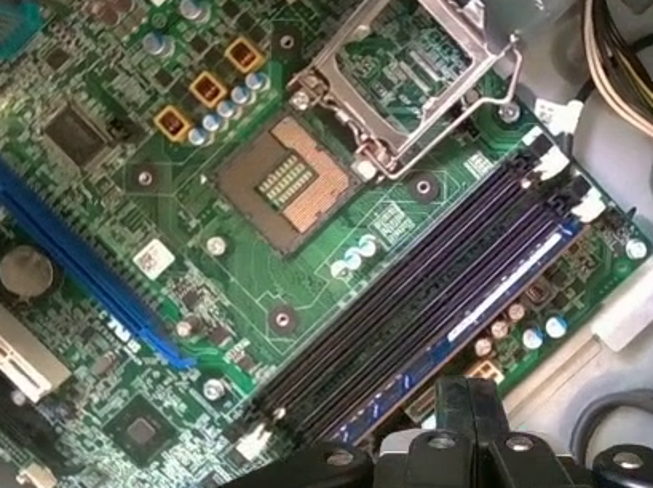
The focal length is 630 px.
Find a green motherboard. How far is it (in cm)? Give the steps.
Pixel: (224, 200)
Edge pixels: (18, 56), (339, 311)
Apparent size = √((339 − 18)² + (311 − 56)²) = 410 px
Physical size ≈ 15.5 cm
Distance = focal length × physical size ÷ apparent size = 630 × 15.5 ÷ 410 = 23.8 cm
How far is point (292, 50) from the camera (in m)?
0.24
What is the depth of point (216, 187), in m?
0.24
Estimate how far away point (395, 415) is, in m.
0.23
